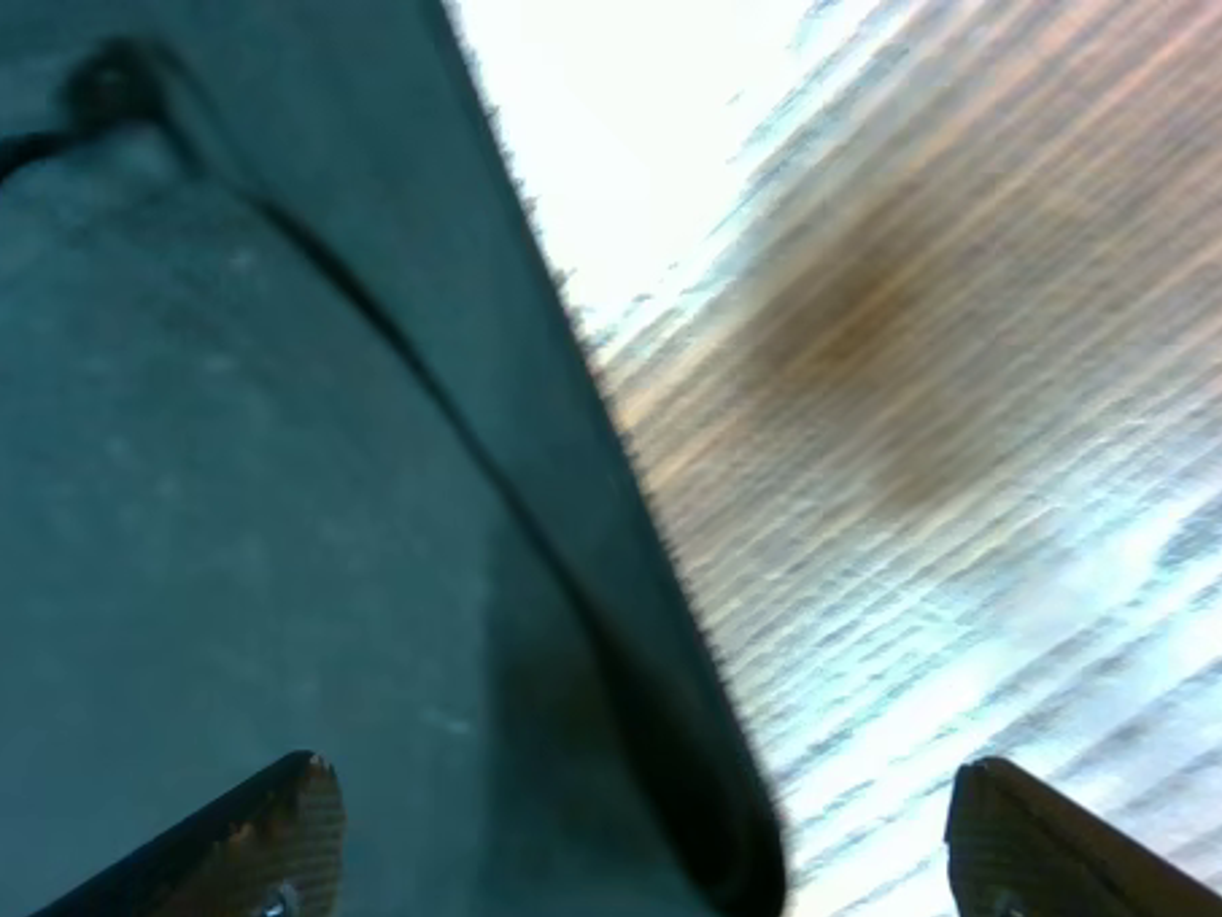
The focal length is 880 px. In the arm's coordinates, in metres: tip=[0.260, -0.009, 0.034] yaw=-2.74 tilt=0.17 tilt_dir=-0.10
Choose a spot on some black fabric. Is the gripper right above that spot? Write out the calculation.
Black fabric: pixel (222, 524)
Spot straight below the gripper: (685, 613)
Error right in the image: about -0.078 m
Error up in the image: about 0.008 m
Image right, in the arm's axes = (cos(yaw), sin(yaw)) = (cos(-2.74), sin(-2.74)) = (-0.920, -0.391)
Image up, in the arm's axes = (-sin(yaw), cos(yaw)) = (0.391, -0.920)
Move = error right * image right + error up * image up = -0.078 * (-0.920, -0.391) + 0.008 * (0.391, -0.920) = (0.075, 0.023) m
Target = tip + move = (0.260, -0.009) + (0.075, 0.023) = (0.335, 0.014) m
Length of the move = sqrt(0.075^2 + 0.023^2) = 0.078 m
Lined up (within 0.02 m)? 0.078 >= 0.02, so no
